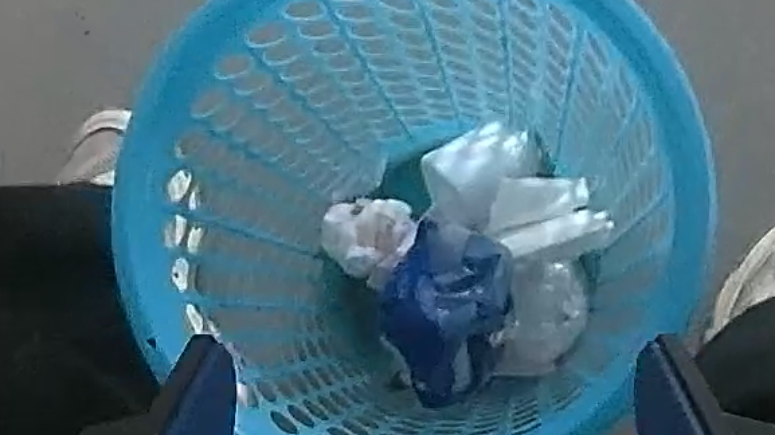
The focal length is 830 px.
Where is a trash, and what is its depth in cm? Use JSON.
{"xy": [450, 292], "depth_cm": 44.9}
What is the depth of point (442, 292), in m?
0.448
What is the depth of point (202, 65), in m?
0.385
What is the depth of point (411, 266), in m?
0.464
